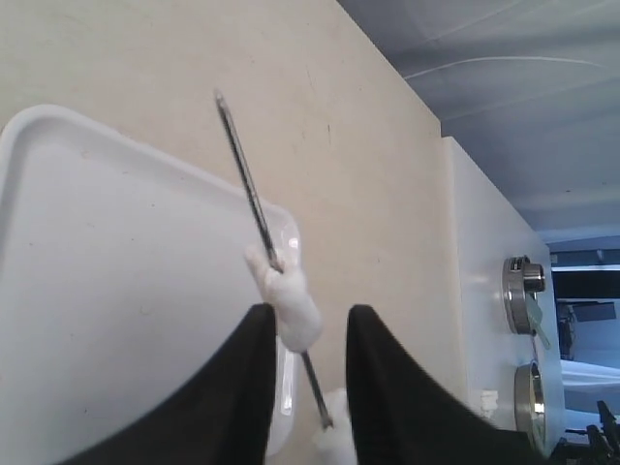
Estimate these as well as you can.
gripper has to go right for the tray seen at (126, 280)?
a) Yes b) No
b)
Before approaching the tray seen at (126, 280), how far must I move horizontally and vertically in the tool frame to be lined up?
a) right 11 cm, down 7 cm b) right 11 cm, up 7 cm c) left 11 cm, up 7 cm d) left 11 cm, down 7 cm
d)
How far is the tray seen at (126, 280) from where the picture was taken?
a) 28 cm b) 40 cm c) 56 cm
a)
